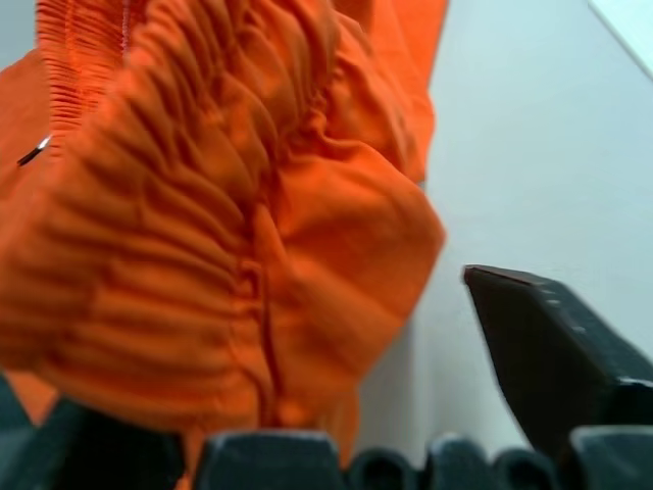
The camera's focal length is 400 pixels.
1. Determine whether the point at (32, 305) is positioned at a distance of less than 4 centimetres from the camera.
no
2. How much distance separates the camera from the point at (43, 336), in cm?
8.8 centimetres
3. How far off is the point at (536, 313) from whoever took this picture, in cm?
7.1 centimetres
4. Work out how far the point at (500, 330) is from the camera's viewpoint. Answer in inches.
3.3 inches
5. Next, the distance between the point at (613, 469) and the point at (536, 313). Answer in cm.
2.6 centimetres
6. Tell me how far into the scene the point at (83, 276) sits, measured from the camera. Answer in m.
0.090 metres
